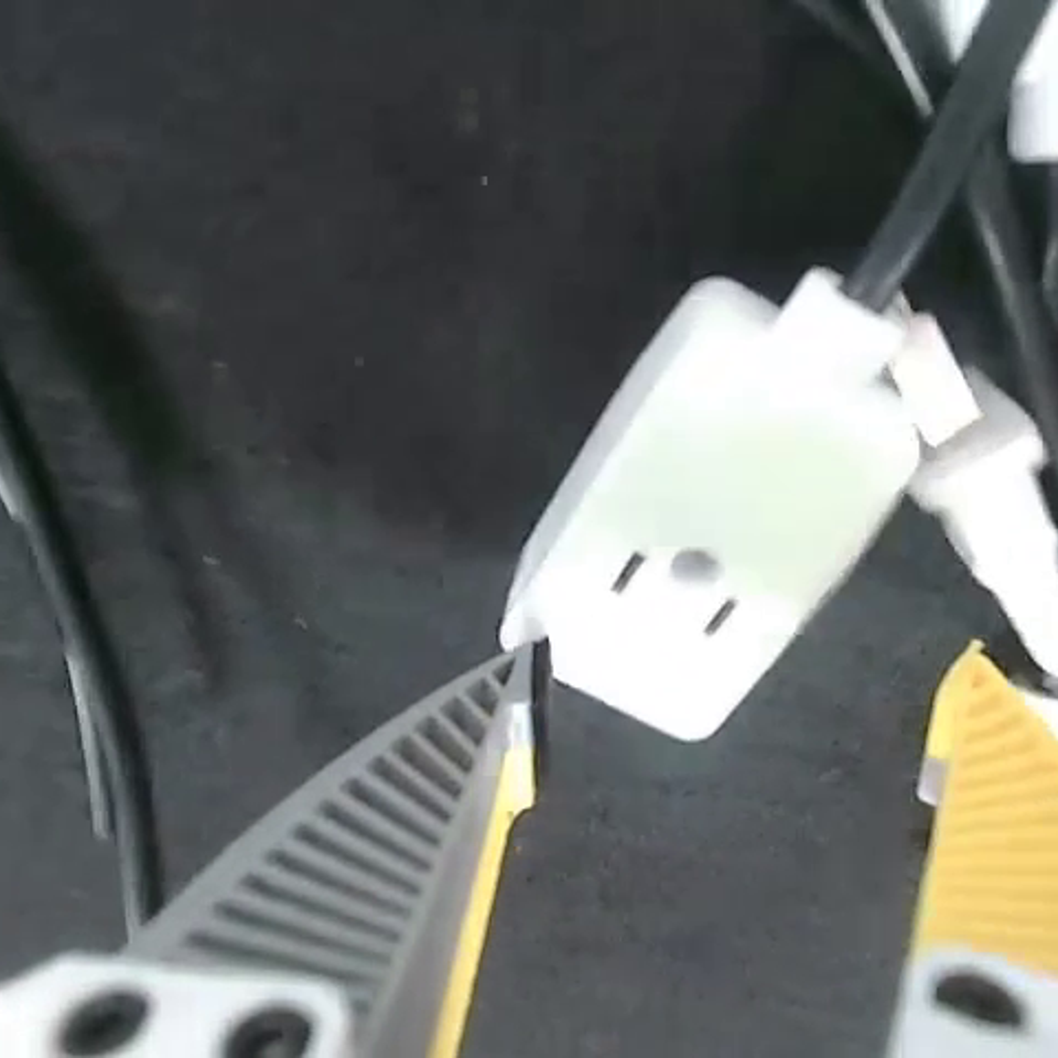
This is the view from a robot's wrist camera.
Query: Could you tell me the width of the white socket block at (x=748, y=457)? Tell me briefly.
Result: My estimate is 32 mm.
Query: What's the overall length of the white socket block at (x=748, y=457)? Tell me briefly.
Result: I'd say 54 mm.
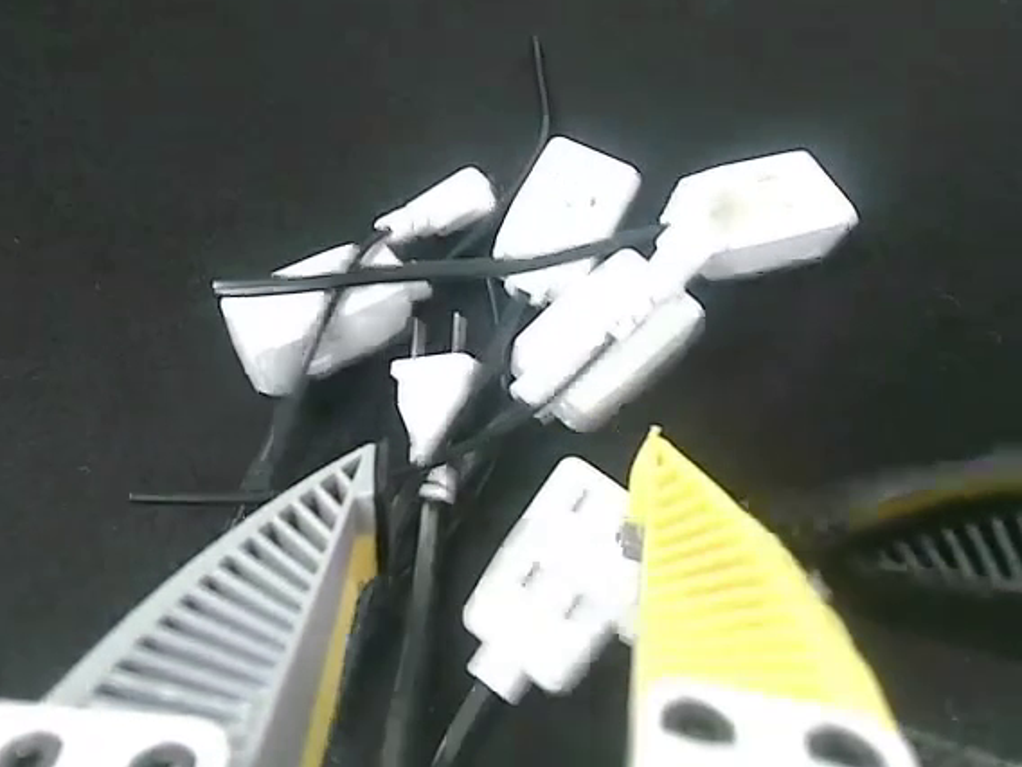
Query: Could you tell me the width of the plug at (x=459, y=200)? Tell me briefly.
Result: My estimate is 14 mm.
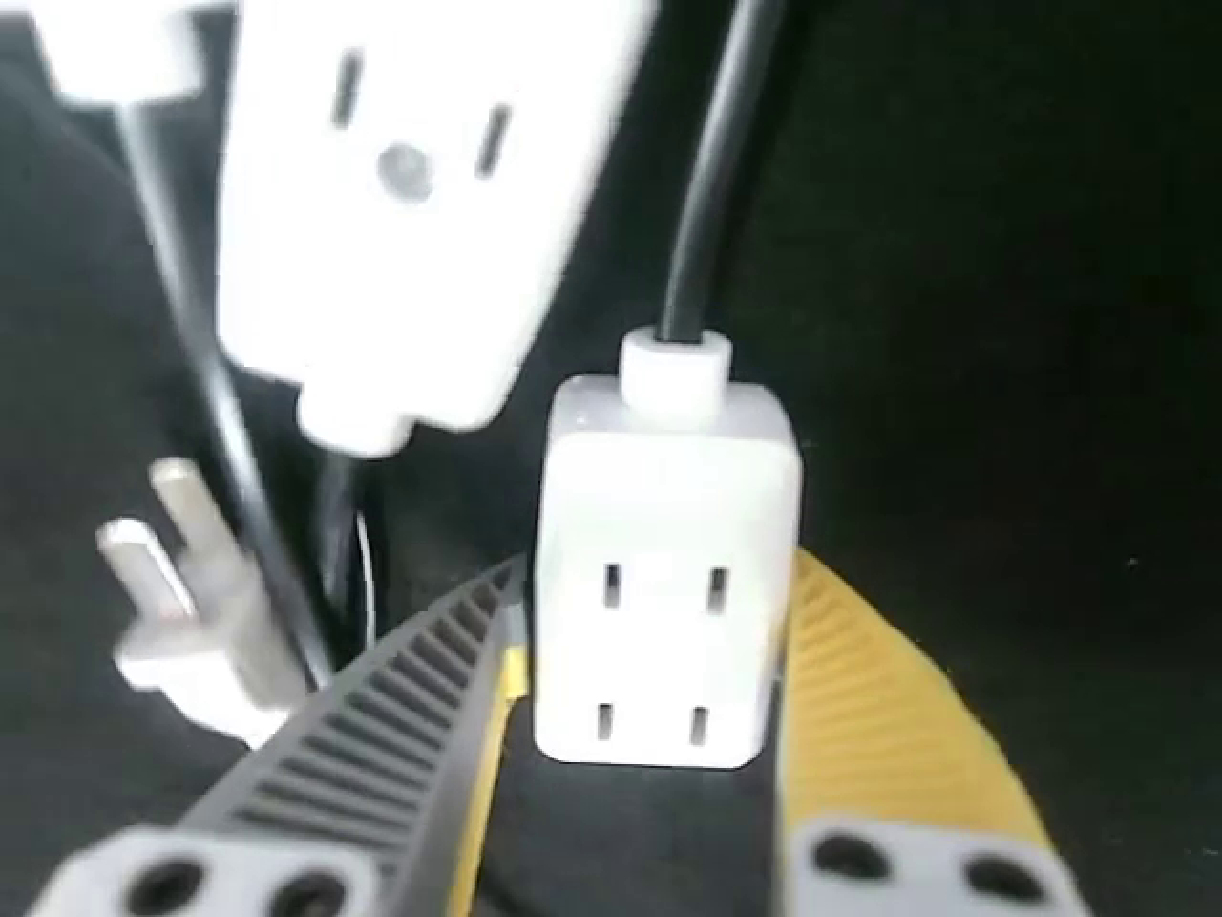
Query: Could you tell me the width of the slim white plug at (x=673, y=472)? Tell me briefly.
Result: My estimate is 28 mm.
